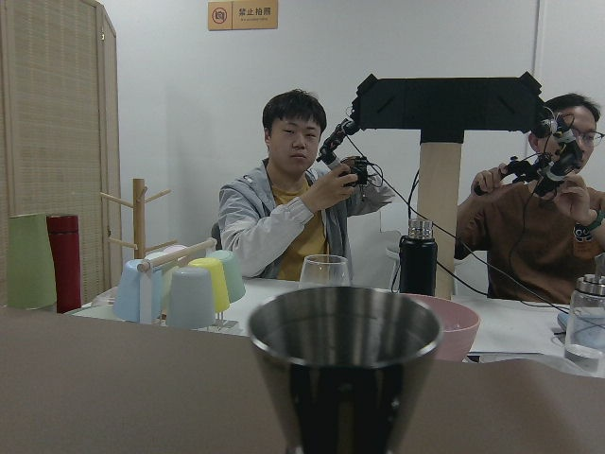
Pixel (199, 391) — depth?
1) 0.4 m
2) 1.3 m
3) 0.7 m
4) 2.3 m
Answer: 1
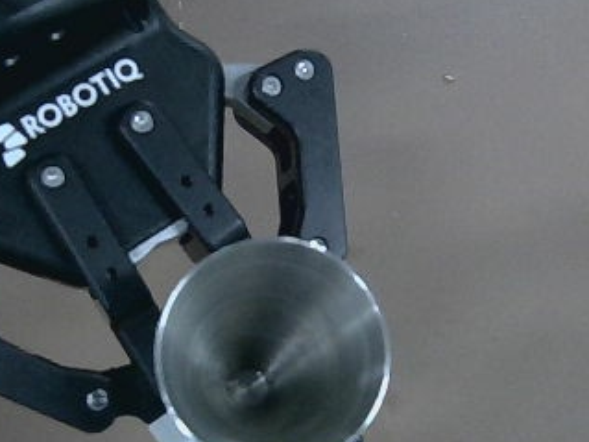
Pixel (582, 60) — depth?
1) 0.3 m
2) 0.5 m
Answer: 2
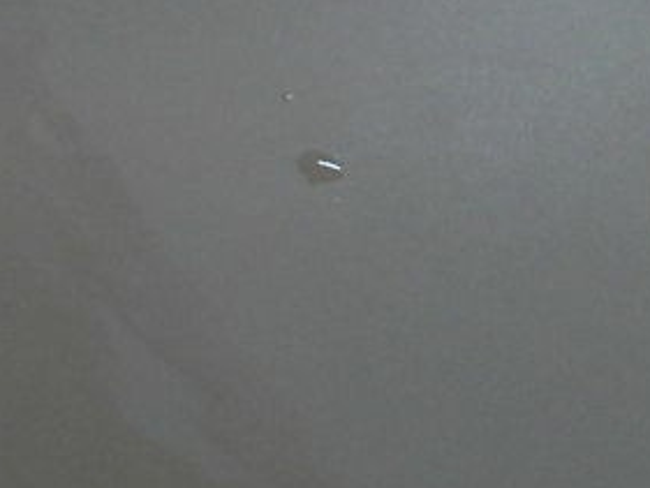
Pixel (556, 153) — depth, in m?
Answer: 0.3 m.
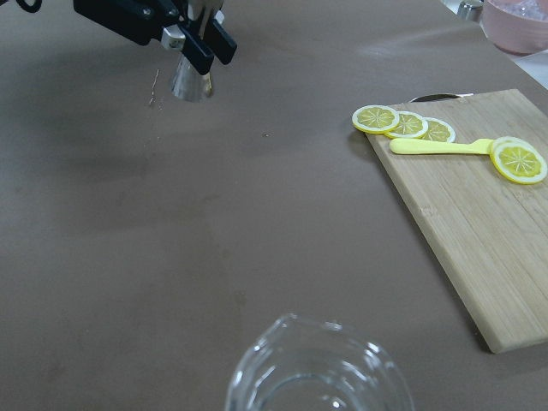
Pixel (239, 270) — depth?
1) 0.5 m
2) 0.8 m
3) 0.3 m
4) 0.4 m
Answer: 4
